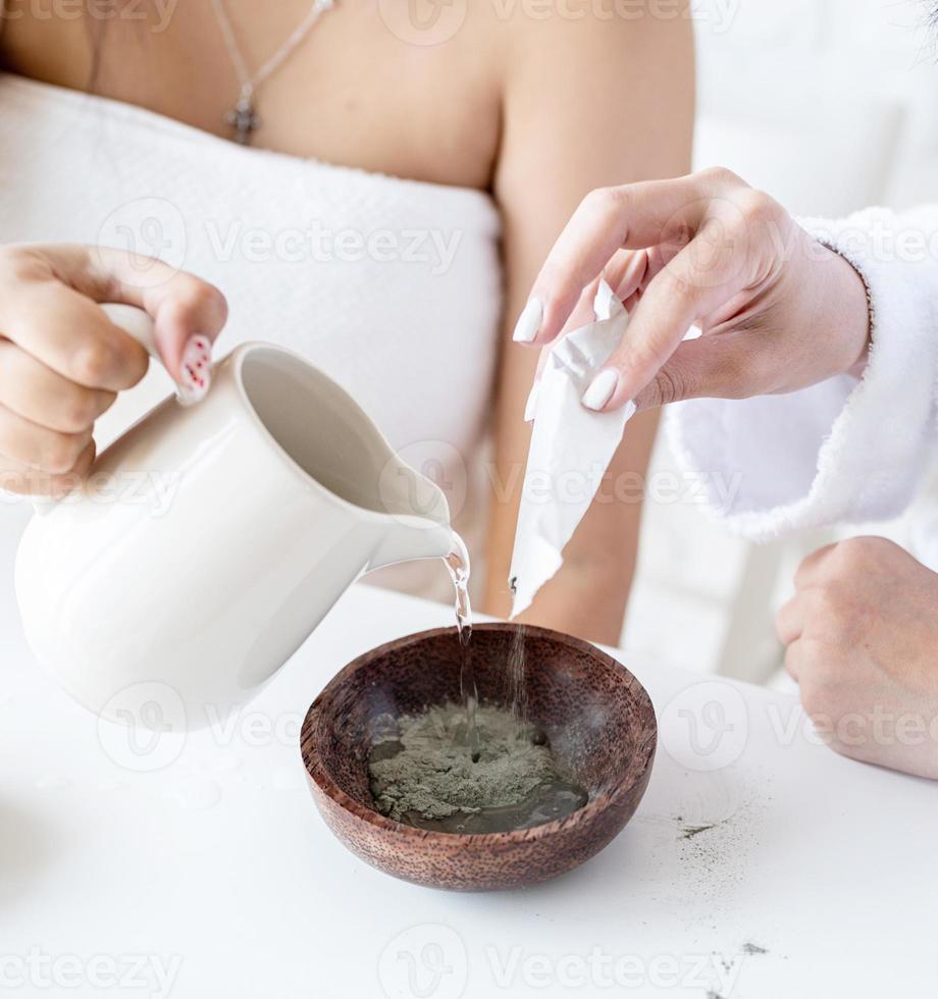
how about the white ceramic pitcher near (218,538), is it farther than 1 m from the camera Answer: no
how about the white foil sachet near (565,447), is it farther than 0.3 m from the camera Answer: yes
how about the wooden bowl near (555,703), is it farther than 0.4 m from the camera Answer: yes
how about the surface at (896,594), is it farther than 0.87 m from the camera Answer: no
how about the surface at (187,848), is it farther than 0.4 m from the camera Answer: yes
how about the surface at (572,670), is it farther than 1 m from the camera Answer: no
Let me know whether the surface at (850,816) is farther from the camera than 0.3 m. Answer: yes
